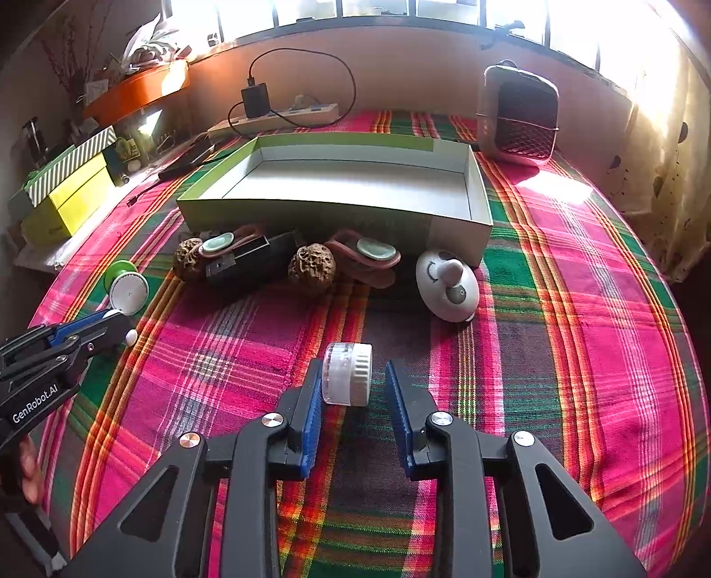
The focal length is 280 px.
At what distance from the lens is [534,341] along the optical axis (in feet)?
0.434

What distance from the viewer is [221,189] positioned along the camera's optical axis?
245 mm

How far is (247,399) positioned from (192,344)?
0.054 meters

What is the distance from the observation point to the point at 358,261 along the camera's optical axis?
0.155m

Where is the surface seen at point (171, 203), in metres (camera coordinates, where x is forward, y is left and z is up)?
(0.270, 0.223, 0.106)

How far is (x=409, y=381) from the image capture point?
0.097 meters

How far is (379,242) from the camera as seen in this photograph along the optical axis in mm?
157

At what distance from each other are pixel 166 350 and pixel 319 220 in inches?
5.09

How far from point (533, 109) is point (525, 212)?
0.521 feet

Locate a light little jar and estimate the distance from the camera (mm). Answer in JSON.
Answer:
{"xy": [347, 375], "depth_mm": 107}

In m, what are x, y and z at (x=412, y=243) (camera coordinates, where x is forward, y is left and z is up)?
(0.171, -0.036, 0.029)

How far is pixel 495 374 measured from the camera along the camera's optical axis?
0.123m

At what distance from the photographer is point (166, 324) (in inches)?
5.97

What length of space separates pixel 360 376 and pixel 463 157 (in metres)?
0.245

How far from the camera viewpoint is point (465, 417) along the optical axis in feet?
0.361

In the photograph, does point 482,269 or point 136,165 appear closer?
point 482,269

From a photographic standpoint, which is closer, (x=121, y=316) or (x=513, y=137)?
(x=121, y=316)

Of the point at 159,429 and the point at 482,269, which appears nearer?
the point at 159,429
